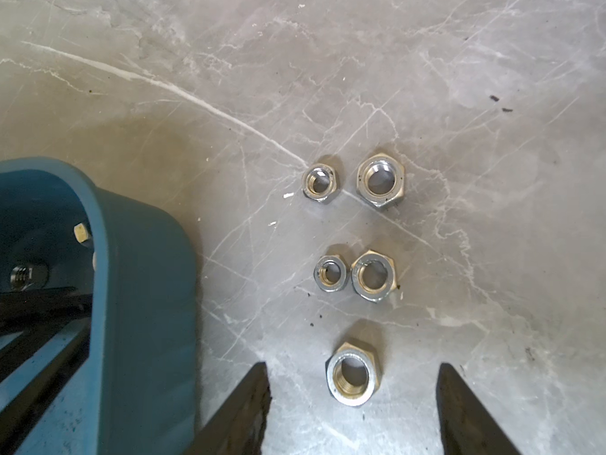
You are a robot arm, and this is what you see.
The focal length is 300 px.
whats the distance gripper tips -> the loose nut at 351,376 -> About 5.7 centimeters from the loose nut at 351,376.
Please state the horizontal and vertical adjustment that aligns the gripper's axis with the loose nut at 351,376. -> It's 0.1 centimeters right and 4.6 centimeters down.
